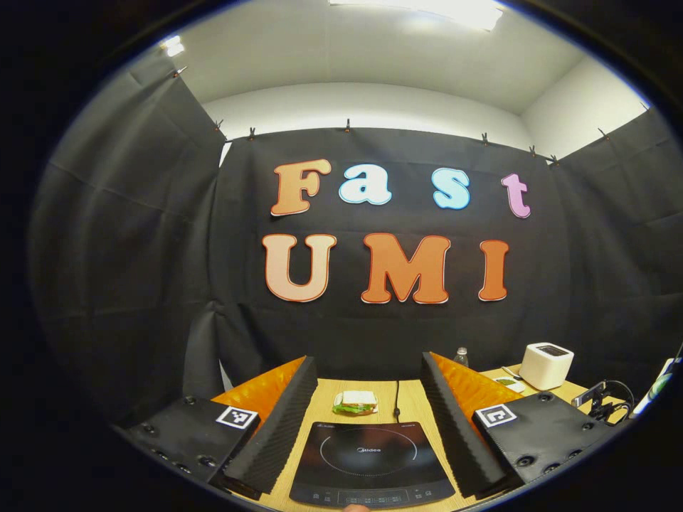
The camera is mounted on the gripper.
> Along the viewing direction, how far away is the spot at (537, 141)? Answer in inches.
47.0 in or so.
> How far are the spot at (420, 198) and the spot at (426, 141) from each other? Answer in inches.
Just about 15.0 in.
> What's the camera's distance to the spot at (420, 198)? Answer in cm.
Somewhere near 89.4 cm.
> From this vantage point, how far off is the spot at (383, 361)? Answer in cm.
I'd say 85.5 cm.
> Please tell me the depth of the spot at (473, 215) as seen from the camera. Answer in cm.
83.1 cm, roughly.
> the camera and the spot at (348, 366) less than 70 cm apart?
No
